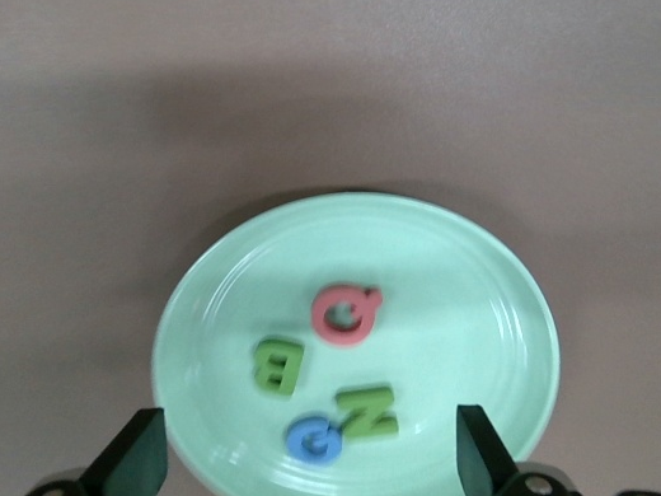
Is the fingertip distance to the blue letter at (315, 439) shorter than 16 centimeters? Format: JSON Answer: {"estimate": true}
